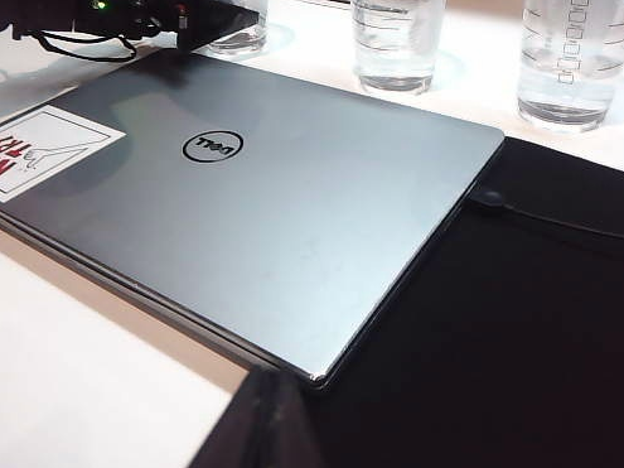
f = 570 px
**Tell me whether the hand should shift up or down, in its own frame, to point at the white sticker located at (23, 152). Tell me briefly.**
It's down in the gripper's frame.

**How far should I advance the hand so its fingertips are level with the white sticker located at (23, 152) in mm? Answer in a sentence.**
Counting only the direction the gripper points, the white sticker located at (23, 152) is ahead of the jaw tips by 263 mm.

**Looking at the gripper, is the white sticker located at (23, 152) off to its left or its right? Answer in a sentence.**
The white sticker located at (23, 152) lies to the gripper's left.

